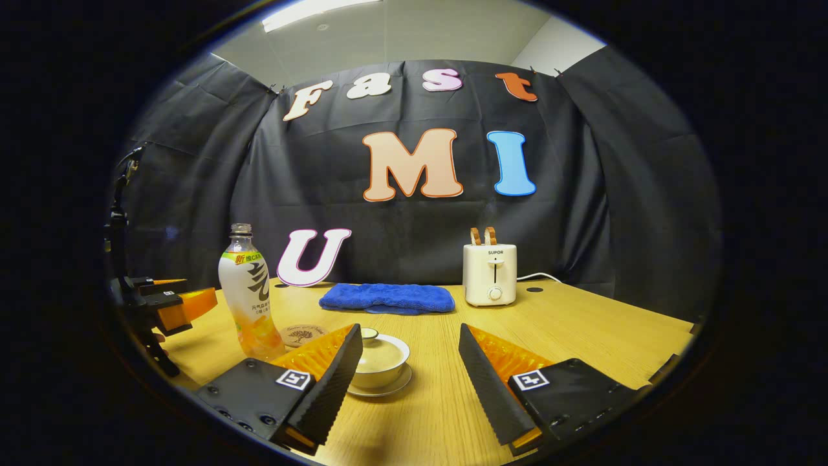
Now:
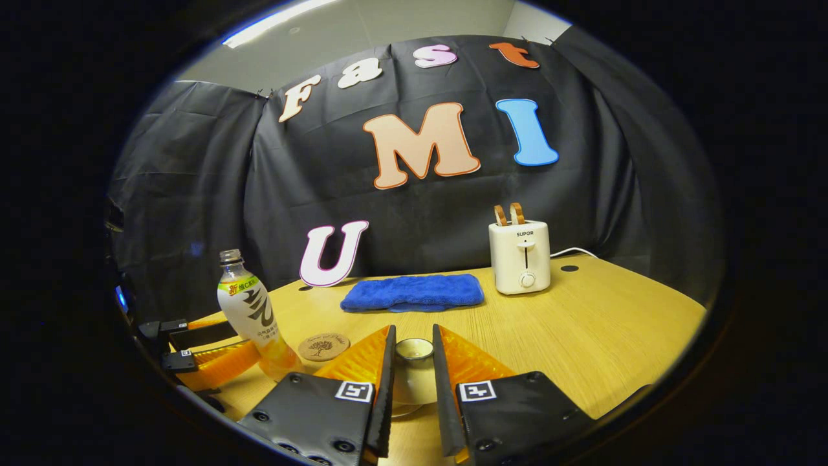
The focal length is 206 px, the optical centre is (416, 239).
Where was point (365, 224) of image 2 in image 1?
[347, 232]
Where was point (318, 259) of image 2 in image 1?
[297, 260]
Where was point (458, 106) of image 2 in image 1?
[452, 133]
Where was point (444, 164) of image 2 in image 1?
[430, 186]
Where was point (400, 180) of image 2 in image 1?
[388, 195]
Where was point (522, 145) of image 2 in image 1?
[504, 175]
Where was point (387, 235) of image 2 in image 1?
[367, 246]
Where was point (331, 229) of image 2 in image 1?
[314, 233]
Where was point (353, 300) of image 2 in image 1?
[332, 298]
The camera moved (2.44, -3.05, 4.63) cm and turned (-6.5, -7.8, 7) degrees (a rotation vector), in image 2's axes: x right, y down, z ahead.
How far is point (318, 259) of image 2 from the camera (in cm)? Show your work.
Same point in image 1: (297, 260)
Lens distortion: too large to triangulate
Depth ≈ 80.4 cm
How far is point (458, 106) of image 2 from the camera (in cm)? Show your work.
Same point in image 1: (452, 133)
Lens distortion: too large to triangulate
Depth ≈ 65.8 cm
